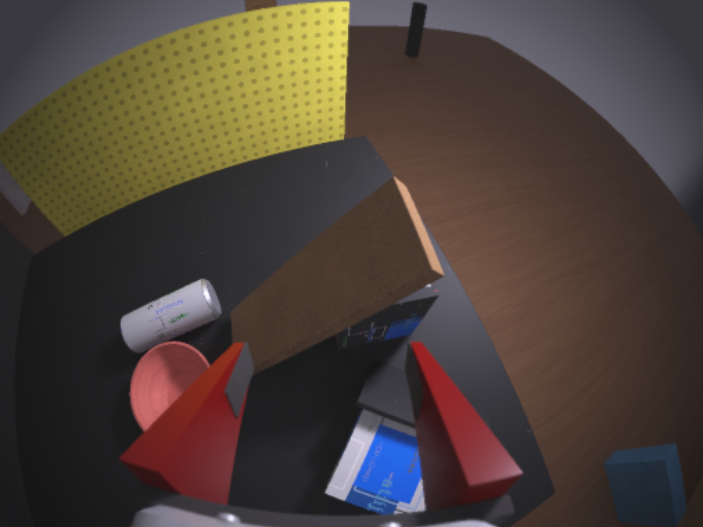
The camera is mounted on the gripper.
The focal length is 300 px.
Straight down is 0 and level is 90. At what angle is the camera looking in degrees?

Roughly 32 deg.

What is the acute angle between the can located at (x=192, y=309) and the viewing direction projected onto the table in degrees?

Roughly 60 deg.

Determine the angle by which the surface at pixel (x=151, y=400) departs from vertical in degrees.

Roughly 44 deg.

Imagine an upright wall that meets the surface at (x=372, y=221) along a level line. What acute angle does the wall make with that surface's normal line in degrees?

Roughly 46 deg.

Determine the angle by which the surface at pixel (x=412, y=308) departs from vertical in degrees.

Roughly 0 deg.

